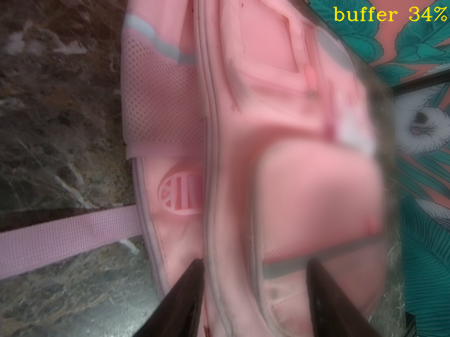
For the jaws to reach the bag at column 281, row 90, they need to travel 0.030 metres right, 0.059 metres up and 0.132 metres forward.
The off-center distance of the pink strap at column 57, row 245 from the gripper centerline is 0.140 metres left.
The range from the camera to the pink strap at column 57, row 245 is 0.140 metres.
